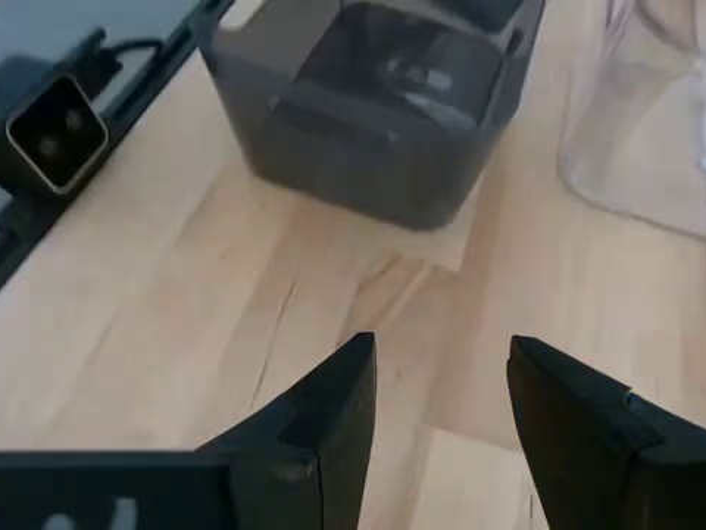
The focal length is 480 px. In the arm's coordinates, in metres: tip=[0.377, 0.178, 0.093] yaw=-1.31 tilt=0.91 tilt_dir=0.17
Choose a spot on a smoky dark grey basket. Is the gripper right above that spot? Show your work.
Smoky dark grey basket: pixel (362, 147)
Spot straight below the gripper: (399, 443)
Error right in the picture ≈ -0.023 m
Error up in the picture ≈ 0.108 m
Picture right, in the arm's axes = (cos(yaw), sin(yaw)) = (cos(-1.31), sin(-1.31)) = (0.258, -0.966)
Picture up, in the arm's axes = (-sin(yaw), cos(yaw)) = (0.966, 0.258)
Move = error right × picture right + error up × picture up = -0.023 × (0.258, -0.966) + 0.108 × (0.966, 0.258) = (0.098, 0.050) m
Target = tip + move = (0.377, 0.178) + (0.098, 0.050) = (0.475, 0.228) m
Length of the move = √(0.098² + 0.050²) = 0.110 m
Lined up (within 0.02 m)? 0.110 ≥ 0.02, so no
